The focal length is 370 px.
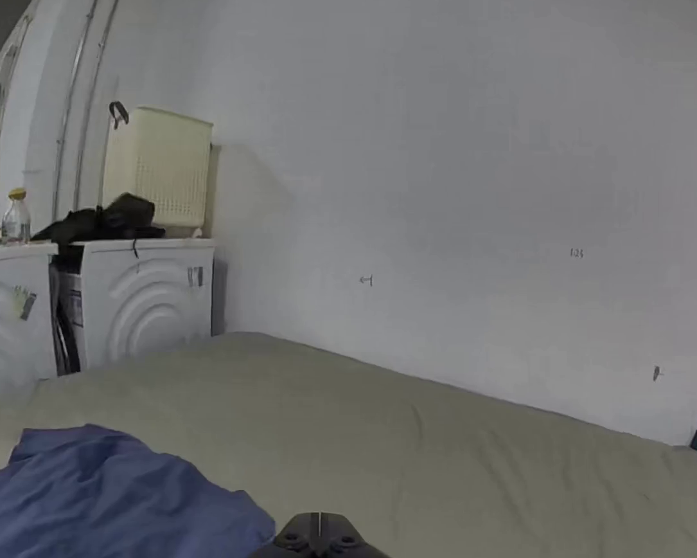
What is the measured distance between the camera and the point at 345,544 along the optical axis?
0.075 m

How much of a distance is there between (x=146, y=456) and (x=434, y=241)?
0.950 metres

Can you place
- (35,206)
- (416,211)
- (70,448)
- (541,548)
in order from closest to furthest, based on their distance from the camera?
(541,548) → (70,448) → (416,211) → (35,206)

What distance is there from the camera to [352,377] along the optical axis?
0.974 meters

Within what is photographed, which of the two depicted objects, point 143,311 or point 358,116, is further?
point 358,116

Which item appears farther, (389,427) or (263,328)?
(263,328)

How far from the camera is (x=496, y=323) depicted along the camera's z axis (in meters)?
1.027

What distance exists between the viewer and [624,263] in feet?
2.837

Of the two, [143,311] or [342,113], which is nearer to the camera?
[143,311]

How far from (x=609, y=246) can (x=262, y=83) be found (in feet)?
4.501

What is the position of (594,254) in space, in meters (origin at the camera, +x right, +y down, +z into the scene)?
(0.698, -0.102, 0.904)

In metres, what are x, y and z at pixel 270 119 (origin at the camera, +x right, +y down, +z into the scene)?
(-0.291, -0.639, 1.358)

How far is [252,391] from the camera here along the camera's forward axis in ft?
2.568

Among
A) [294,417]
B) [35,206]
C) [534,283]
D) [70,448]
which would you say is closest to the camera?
[70,448]

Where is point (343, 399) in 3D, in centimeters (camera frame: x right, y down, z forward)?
(-1.0, 27.5, 80.6)

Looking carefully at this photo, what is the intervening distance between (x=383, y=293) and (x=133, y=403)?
80.7 centimetres

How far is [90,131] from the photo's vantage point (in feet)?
4.793

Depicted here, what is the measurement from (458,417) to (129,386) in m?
0.768

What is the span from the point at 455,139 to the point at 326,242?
0.549m

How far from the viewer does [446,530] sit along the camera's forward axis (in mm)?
395

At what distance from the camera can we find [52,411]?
53.0 cm

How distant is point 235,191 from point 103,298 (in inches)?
27.95

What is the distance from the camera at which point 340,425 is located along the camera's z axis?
2.211 feet
